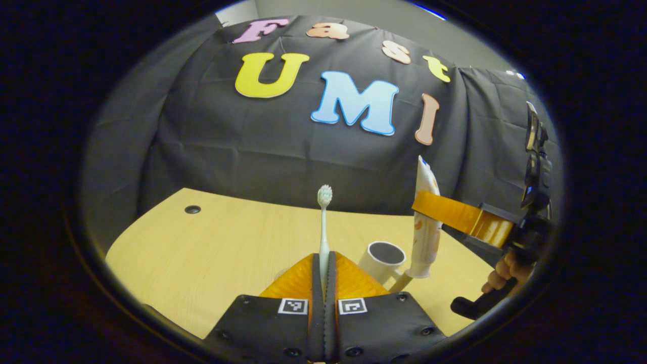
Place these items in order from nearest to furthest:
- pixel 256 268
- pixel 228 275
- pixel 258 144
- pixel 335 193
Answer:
pixel 228 275 < pixel 256 268 < pixel 258 144 < pixel 335 193

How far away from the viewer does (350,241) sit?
43.8cm

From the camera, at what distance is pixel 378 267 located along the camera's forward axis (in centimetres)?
22.9

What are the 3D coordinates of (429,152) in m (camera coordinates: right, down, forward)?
(0.607, -0.212, 0.773)

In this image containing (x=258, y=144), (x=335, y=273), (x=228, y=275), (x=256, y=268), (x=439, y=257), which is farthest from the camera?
(x=258, y=144)

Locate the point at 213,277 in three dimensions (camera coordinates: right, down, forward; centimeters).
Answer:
(-20.1, 19.0, 19.3)

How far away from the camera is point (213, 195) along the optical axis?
50.3 centimetres

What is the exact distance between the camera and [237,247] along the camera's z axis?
29.8 centimetres

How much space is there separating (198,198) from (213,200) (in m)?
0.058

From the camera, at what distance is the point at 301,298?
71 mm

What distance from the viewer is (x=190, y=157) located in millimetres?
598

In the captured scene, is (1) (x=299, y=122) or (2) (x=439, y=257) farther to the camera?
(1) (x=299, y=122)

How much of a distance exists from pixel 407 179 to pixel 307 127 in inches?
23.75

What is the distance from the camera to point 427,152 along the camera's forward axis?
771 millimetres

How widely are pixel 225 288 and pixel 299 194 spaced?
593 mm

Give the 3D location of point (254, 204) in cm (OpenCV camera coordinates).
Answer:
(-24.8, 7.7, 53.4)

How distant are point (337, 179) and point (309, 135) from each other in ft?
0.874

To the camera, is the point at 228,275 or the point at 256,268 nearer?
the point at 228,275

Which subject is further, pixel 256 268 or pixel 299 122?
pixel 299 122

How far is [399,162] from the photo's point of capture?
768 mm

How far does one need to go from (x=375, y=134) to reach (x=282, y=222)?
0.602m

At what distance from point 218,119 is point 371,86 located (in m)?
0.760

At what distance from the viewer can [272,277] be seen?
248mm
